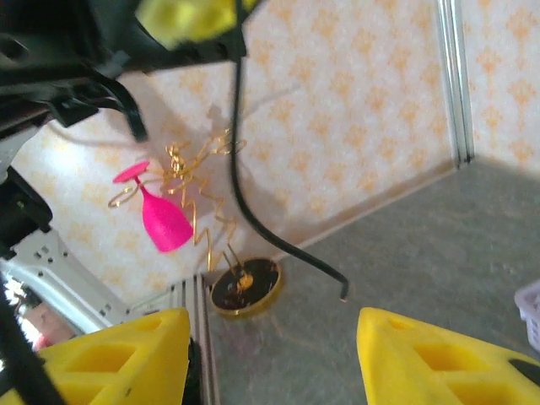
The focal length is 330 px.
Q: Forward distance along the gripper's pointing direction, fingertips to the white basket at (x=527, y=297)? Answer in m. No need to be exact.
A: About 0.22 meters
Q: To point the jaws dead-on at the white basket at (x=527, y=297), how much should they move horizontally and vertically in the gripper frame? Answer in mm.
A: Right by 291 millimeters / down by 191 millimeters
